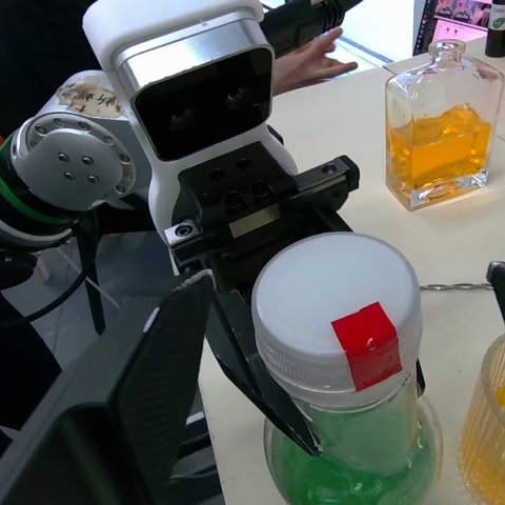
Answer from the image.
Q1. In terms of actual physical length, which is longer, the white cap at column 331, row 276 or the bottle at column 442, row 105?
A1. The bottle

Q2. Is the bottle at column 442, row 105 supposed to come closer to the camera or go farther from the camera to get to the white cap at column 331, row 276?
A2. Closer

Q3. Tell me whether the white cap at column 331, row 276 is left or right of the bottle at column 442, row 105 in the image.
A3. Left

